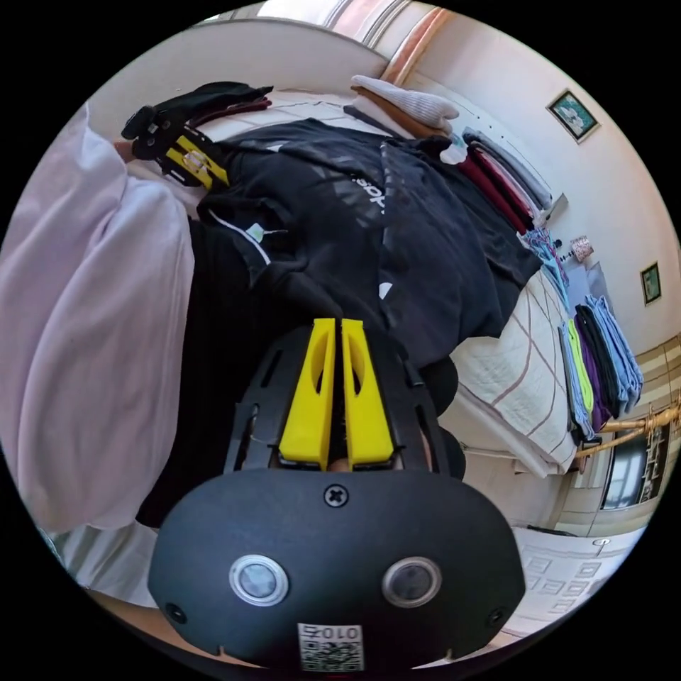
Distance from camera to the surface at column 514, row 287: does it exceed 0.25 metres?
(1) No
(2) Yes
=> 2
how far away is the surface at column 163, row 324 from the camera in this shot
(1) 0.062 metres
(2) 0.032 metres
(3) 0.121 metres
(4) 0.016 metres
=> 3
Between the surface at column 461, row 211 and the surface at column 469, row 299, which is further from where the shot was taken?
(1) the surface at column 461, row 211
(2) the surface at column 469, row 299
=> 1
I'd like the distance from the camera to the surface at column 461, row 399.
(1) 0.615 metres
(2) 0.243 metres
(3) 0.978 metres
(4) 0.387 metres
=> 4
